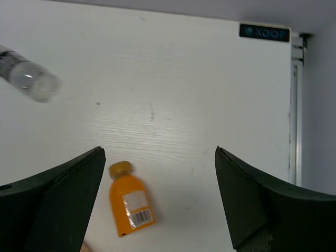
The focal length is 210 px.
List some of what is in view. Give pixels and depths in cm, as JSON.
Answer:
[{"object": "orange bottle", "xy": [132, 207], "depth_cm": 33.1}, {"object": "tabletop", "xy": [173, 78], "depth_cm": 42.1}, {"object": "small dark sticker", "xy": [263, 32], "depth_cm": 43.8}]

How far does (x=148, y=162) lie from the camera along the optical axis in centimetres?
39.7

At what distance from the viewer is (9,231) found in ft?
0.199

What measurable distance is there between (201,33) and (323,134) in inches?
12.47

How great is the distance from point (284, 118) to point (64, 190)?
43.1cm

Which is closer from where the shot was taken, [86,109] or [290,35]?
[86,109]

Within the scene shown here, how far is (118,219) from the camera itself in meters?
0.332

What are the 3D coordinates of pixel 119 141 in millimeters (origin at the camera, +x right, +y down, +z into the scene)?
(-95, 24, 402)

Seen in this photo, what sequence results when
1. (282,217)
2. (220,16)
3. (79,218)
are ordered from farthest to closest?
(220,16) → (79,218) → (282,217)

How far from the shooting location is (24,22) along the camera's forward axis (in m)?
0.435

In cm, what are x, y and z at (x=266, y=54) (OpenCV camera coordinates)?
(20.7, -15.8, 43.1)

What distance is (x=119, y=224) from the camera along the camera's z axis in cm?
32.8

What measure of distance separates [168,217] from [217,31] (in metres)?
0.394

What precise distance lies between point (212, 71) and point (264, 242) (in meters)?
0.388

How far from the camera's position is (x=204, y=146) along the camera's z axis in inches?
15.84

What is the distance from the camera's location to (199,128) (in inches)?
16.04

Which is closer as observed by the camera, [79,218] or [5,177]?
[79,218]

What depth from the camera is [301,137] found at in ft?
1.347
